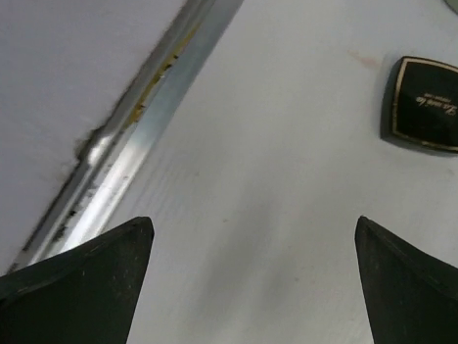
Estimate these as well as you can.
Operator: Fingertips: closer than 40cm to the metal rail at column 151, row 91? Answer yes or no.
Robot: Yes.
